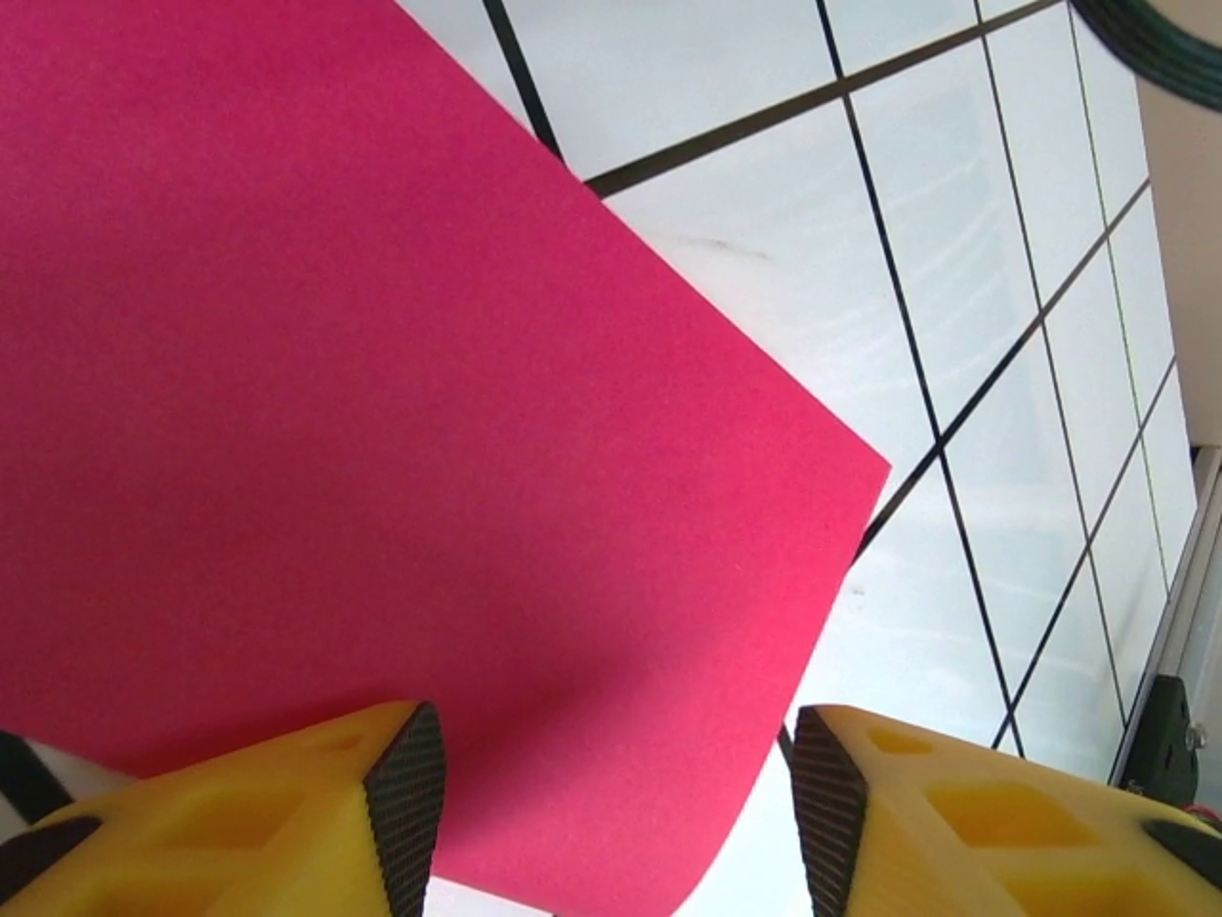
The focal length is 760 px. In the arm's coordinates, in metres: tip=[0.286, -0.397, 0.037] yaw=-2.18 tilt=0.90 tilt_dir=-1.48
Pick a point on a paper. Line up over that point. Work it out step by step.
Paper: at (382, 383)
Spot straight below the gripper: (497, 701)
Offset right in the picture ~ -0.020 m
Offset up in the picture ~ 0.046 m
Picture right, in the arm's axes = (cos(yaw), sin(yaw)) = (cos(-2.18), sin(-2.18)) = (-0.572, -0.820)
Picture up, in the arm's axes = (-sin(yaw), cos(yaw)) = (0.820, -0.572)
Move = offset right * picture right + offset up * picture up = -0.020 * (-0.572, -0.820) + 0.046 * (0.820, -0.572) = (0.049, -0.010) m
New position = tip + move = (0.286, -0.397) + (0.049, -0.010) = (0.335, -0.407) m
Length of the move = sqrt(0.049**2 + (-0.010)**2) = 0.050 m
Lined up to begin with (within 0.02 m)? 0.050 >= 0.02, so no
